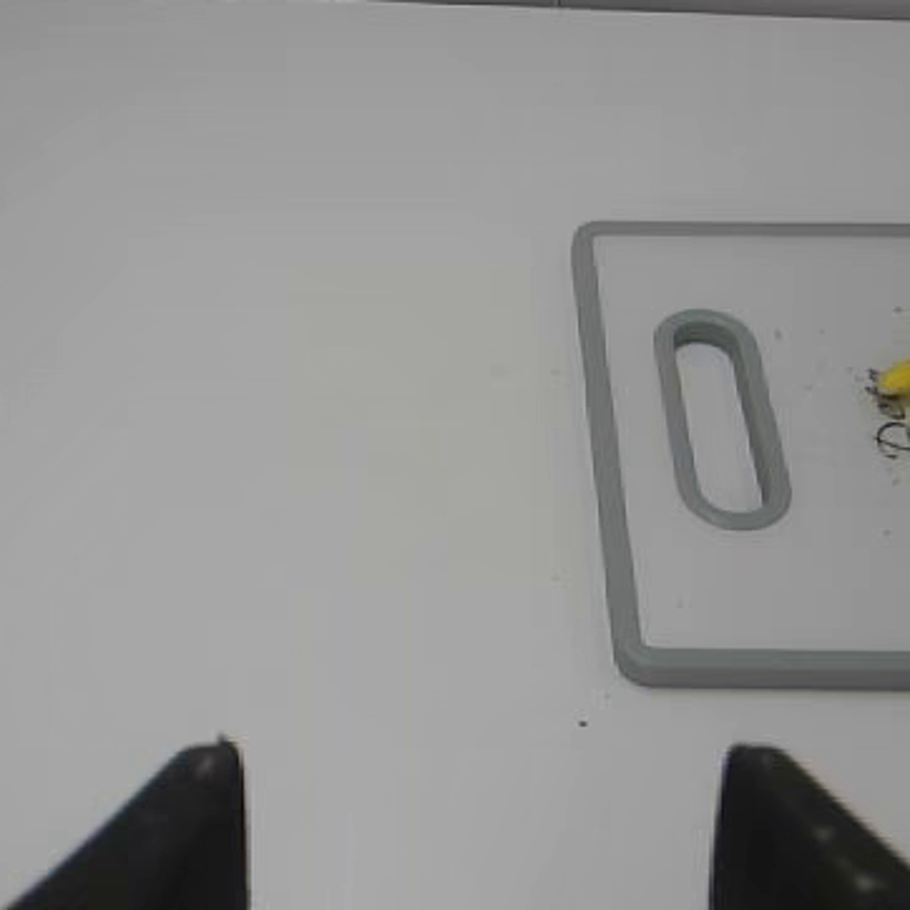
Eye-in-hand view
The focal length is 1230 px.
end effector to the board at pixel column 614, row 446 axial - 32.9 centimeters.
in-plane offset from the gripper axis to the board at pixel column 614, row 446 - Right by 5.3 centimeters, then down by 6.2 centimeters.
